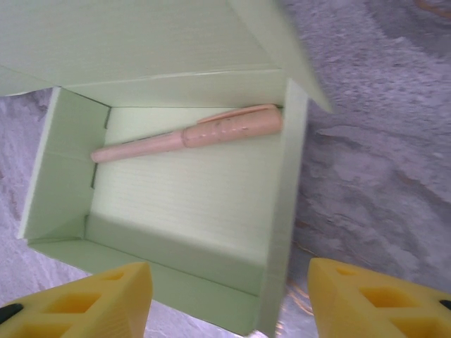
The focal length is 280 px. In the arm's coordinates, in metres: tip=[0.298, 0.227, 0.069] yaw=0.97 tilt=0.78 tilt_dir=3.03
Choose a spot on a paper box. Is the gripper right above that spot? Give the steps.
Paper box: pixel (197, 190)
Going straight down, the gripper lands at: (273, 259)
Error right in the image: about -0.044 m
Error up in the image: about 0.039 m
Image right, in the arm's axes = (cos(yaw), sin(yaw)) = (cos(0.97), sin(0.97)) = (0.565, 0.825)
Image up, in the arm's axes = (-sin(yaw), cos(yaw)) = (-0.825, 0.565)
Move = error right * image right + error up * image up = -0.044 * (0.565, 0.825) + 0.039 * (-0.825, 0.565) = (-0.057, -0.014) m
Goal = tip + move = (0.298, 0.227) + (-0.057, -0.014) = (0.241, 0.213) m
Distance to move = sqrt((-0.057)^2 + (-0.014)^2) = 0.059 m
Lined up (within 0.02 m)? 0.059 >= 0.02, so no
